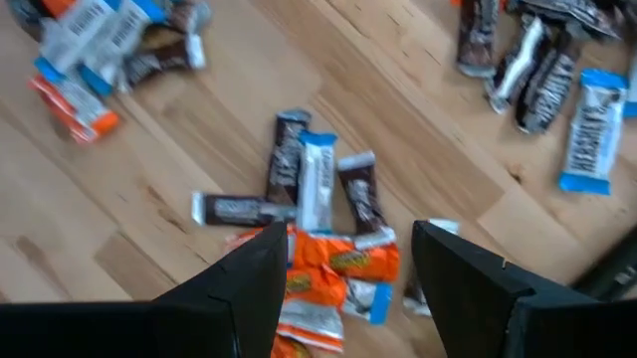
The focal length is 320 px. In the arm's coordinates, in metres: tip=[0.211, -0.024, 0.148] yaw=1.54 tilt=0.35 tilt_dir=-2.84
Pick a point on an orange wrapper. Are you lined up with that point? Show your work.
Orange wrapper: pixel (315, 284)
Where the gripper would land: (360, 198)
Offset right in the image ≈ -0.033 m
Offset up in the image ≈ -0.064 m
Image right, in the arm's axes = (cos(yaw), sin(yaw)) = (cos(1.54), sin(1.54)) = (0.031, 1.000)
Image up, in the arm's axes = (-sin(yaw), cos(yaw)) = (-1.000, 0.031)
Move = offset right · image right + offset up · image up = -0.033 · (0.031, 1.000) + (-0.064) · (-1.000, 0.031) = (0.063, -0.035) m
Target = tip + move = (0.211, -0.024) + (0.063, -0.035) = (0.274, -0.059) m
Length of the move = √(0.063² + (-0.035)²) = 0.072 m
Lined up (within 0.02 m)? 0.072 ≥ 0.02, so no
